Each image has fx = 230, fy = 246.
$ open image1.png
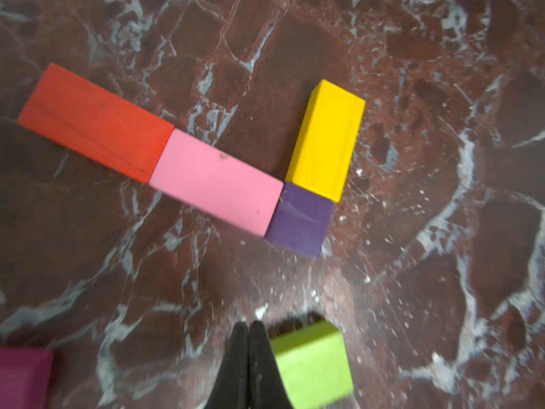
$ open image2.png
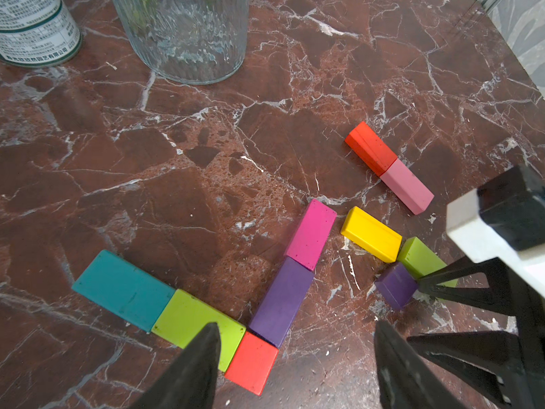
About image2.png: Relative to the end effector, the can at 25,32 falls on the left.
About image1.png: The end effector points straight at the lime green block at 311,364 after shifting 3.1 centimeters right and 3.0 centimeters down.
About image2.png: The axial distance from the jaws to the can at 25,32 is 16.5 centimeters.
